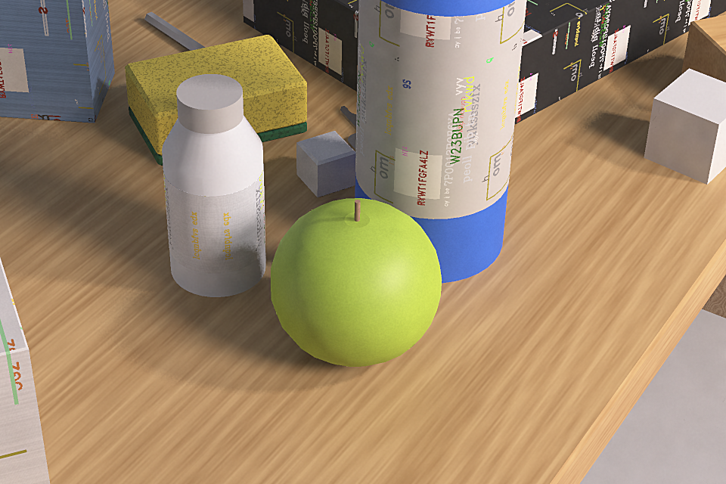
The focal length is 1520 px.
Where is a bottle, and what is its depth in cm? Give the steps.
Location: (214, 190)
Opposite edges: (209, 74), (218, 297)
Size in pixels = sqrt((218 - 209)**2 + (297 - 74)**2) = 223 px
Actual size ~ 11.0 cm
Distance = focal length * actual size / size in pixels = 1520 * 11.0 / 223 = 75.0 cm
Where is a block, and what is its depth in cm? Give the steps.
Location: (326, 163)
Opposite edges: (317, 136), (334, 191)
Size in pixels = sqrt((334 - 317)**2 + (191 - 136)**2) = 58 px
Actual size ~ 3.0 cm
Distance = focal length * actual size / size in pixels = 1520 * 3.0 / 58 = 78.6 cm
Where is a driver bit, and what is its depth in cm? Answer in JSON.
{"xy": [172, 32], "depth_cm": 92.0}
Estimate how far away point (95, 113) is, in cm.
85.1
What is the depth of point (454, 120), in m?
0.689
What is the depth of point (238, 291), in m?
0.739
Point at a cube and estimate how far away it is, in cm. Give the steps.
Location: (690, 127)
Opposite edges: (682, 173), (699, 72)
Size in pixels = sqrt((699 - 682)**2 + (173 - 72)**2) = 102 px
Actual size ~ 5.6 cm
Distance = focal length * actual size / size in pixels = 1520 * 5.6 / 102 = 83.5 cm
